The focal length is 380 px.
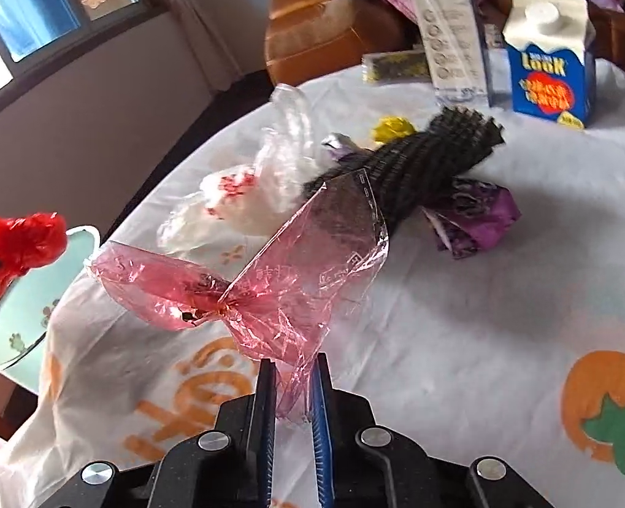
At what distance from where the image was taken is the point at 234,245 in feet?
0.90

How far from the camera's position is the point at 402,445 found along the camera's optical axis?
2.83 inches

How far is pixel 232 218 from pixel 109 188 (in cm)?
165.1

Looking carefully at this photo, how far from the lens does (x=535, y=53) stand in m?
0.24

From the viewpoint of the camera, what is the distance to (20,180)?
1126mm

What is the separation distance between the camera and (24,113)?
1.13m

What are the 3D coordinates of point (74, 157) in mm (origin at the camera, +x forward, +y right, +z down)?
(1393, -1035, -439)

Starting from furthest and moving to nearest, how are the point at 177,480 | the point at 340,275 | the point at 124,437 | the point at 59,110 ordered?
the point at 59,110 → the point at 124,437 → the point at 340,275 → the point at 177,480

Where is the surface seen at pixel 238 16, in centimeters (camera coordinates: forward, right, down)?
(228.4, -49.1, -169.7)

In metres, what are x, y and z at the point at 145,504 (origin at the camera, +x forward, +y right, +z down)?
(0.058, -0.033, 0.050)

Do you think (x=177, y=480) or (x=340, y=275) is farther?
(x=340, y=275)

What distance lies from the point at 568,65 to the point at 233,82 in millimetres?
2651

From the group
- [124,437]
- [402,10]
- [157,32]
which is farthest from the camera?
[157,32]

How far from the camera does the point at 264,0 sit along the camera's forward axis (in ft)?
7.22

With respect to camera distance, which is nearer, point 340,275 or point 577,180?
point 340,275

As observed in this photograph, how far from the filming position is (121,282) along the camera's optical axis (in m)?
0.15

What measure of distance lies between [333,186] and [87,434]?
0.632ft

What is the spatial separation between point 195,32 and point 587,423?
272.0cm

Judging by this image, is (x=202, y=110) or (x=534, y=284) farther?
(x=202, y=110)

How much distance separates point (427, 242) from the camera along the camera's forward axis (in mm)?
218

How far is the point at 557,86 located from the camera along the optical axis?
9.61 inches

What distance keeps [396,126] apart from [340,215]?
0.17m

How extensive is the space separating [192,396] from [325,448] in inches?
5.17
